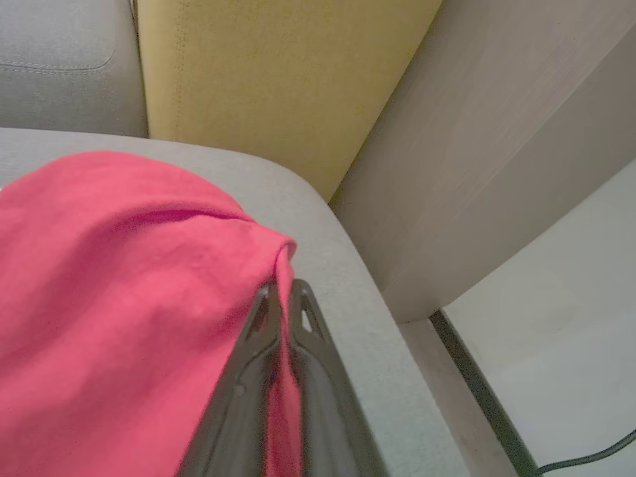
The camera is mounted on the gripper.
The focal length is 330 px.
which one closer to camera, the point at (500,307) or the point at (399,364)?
point at (399,364)
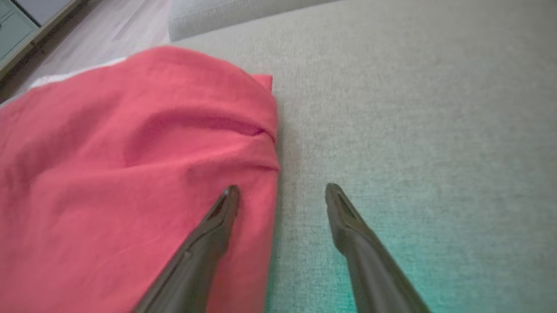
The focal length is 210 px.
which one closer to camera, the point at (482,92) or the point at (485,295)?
point at (485,295)
